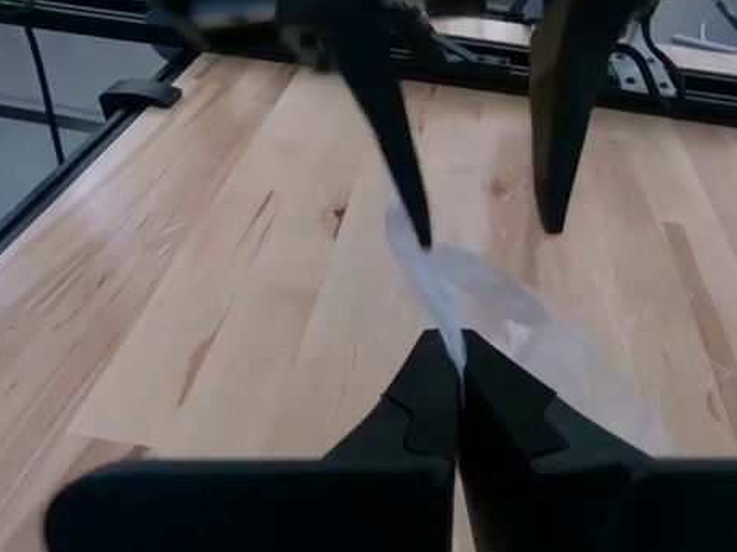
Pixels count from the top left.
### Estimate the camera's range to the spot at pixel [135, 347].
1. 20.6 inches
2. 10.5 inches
2

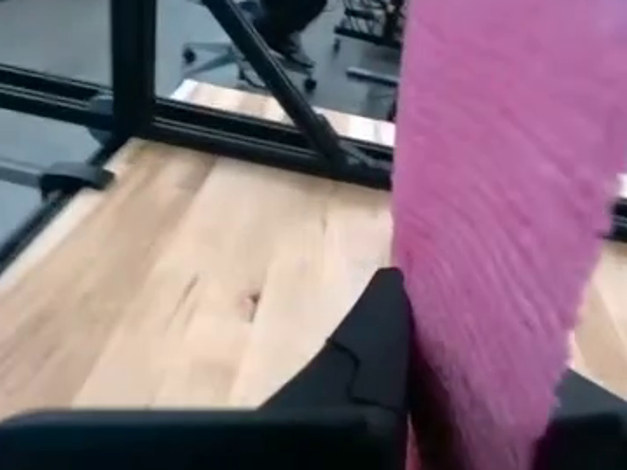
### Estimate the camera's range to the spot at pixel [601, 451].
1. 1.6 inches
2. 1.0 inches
1

